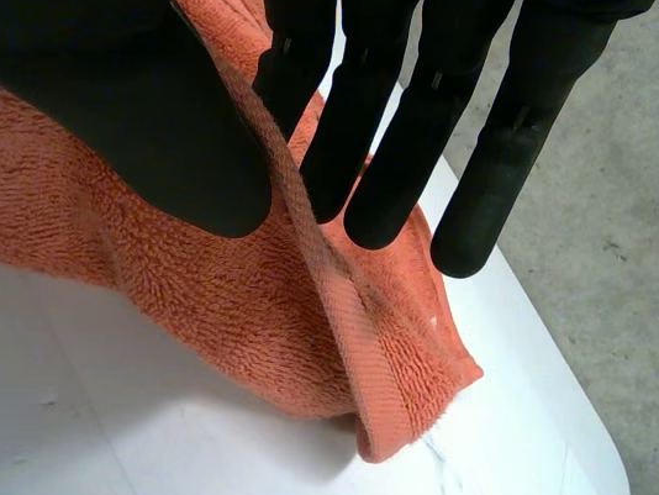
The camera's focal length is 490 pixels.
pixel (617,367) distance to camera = 567mm
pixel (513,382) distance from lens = 404mm
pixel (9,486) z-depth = 112mm
